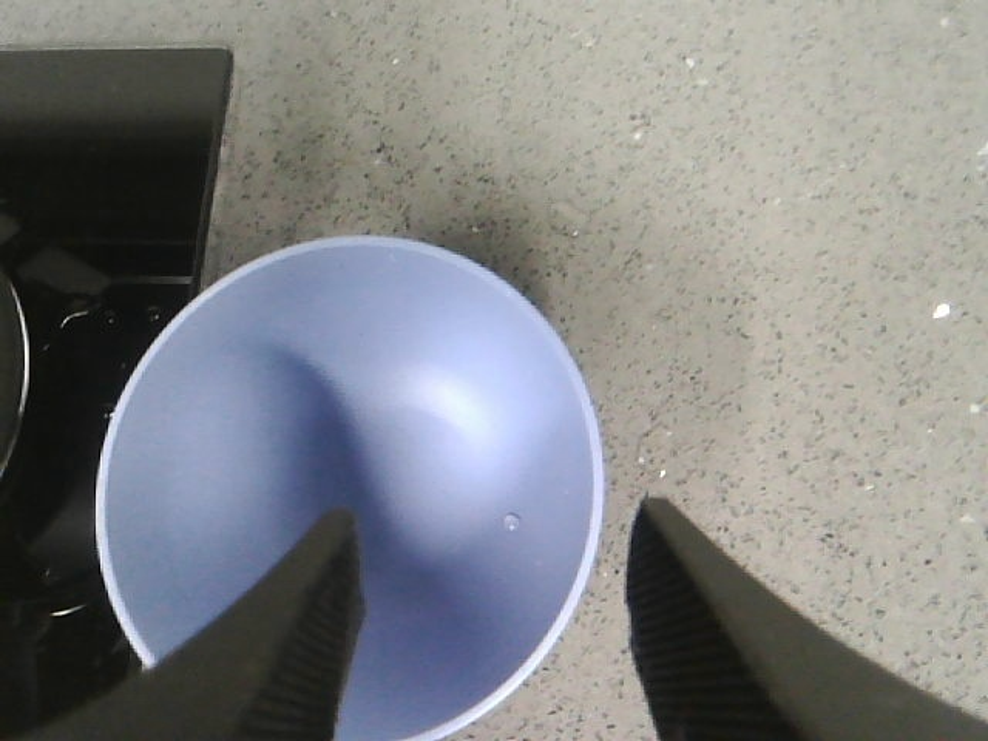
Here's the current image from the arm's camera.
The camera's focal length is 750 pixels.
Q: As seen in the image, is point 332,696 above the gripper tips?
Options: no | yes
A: no
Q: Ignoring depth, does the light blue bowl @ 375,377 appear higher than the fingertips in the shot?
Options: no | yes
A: yes
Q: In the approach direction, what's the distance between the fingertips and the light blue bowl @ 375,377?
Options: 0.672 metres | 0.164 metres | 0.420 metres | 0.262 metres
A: 0.164 metres
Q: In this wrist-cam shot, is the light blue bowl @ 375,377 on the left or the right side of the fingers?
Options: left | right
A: left
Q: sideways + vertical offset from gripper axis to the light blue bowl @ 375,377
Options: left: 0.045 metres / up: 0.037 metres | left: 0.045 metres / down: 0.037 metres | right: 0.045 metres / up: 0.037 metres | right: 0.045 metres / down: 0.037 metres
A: left: 0.045 metres / down: 0.037 metres
